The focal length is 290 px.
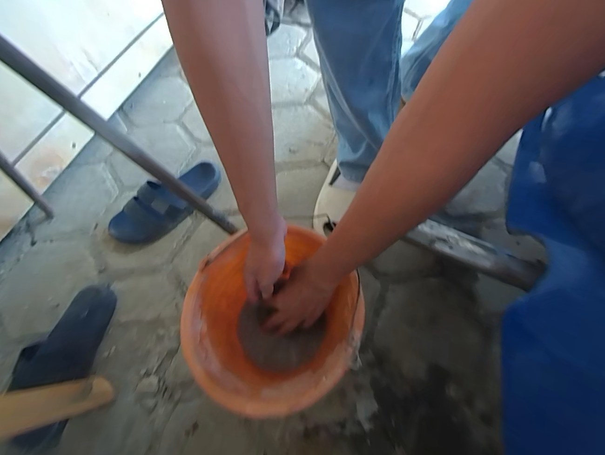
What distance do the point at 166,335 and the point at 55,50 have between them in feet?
2.023

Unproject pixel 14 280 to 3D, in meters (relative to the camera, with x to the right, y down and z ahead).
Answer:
(-0.581, 0.107, 0.583)

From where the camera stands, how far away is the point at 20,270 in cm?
59.5

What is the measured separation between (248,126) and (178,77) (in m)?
0.732

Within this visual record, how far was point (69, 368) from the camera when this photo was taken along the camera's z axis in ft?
1.642

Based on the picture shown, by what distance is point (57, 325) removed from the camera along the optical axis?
0.524 m

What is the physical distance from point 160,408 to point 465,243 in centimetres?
52.4

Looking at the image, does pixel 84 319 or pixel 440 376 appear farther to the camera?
pixel 84 319

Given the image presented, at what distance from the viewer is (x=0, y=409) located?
35.6cm

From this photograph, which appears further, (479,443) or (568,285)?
(479,443)

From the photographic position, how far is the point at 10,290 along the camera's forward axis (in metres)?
0.572

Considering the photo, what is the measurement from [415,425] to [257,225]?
399 millimetres

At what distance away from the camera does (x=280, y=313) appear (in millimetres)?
463

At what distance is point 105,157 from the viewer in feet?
2.370

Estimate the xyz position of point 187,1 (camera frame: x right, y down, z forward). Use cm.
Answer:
(-8.2, -16.2, 20.8)

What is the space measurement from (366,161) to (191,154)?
43.0cm

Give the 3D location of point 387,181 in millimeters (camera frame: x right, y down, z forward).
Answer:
(63, -34, 215)

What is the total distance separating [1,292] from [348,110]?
74.2 cm

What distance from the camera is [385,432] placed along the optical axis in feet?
1.469

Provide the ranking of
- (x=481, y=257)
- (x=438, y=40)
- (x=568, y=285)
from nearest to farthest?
(x=568, y=285) < (x=481, y=257) < (x=438, y=40)

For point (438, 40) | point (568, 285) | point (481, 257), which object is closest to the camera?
point (568, 285)

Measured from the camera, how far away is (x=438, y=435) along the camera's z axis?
43.5 centimetres

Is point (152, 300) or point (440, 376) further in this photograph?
point (152, 300)
